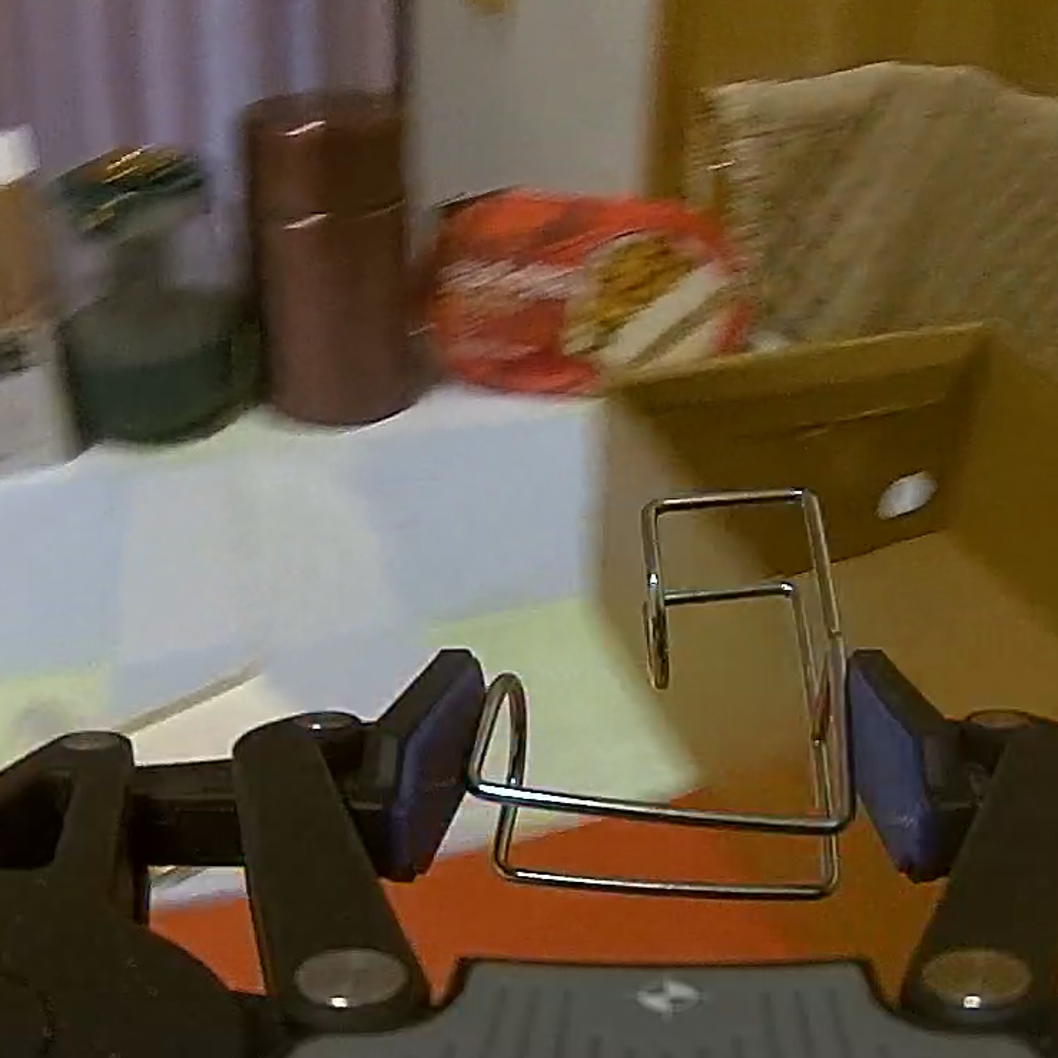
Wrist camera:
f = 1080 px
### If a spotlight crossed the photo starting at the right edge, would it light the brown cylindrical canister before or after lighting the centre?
after

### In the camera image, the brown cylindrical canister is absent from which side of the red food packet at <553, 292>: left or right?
right

